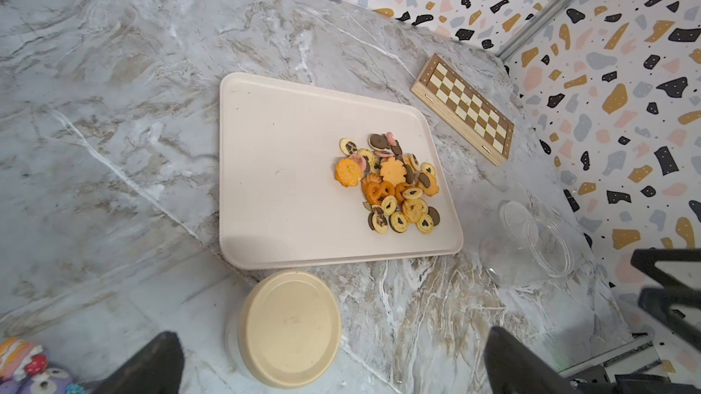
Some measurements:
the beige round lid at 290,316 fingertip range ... 0.159 m.
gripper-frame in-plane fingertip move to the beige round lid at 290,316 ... Left 0.035 m / down 0.115 m.
